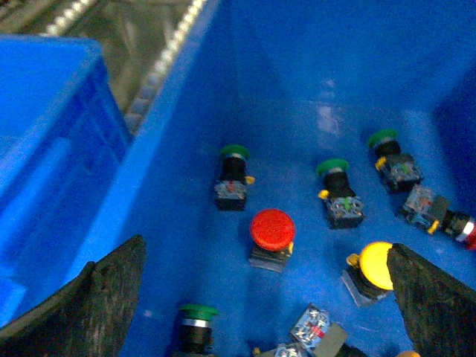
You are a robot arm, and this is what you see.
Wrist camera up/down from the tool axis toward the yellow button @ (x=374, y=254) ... down
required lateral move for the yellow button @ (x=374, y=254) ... right
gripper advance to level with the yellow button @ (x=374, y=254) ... 0.108 m
